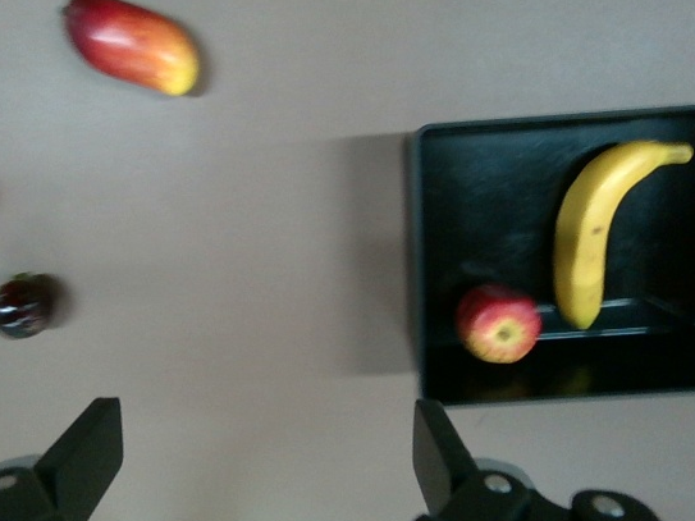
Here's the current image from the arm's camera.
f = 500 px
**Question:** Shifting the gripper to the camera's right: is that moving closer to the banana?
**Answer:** Yes.

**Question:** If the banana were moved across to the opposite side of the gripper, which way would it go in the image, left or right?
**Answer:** Left.

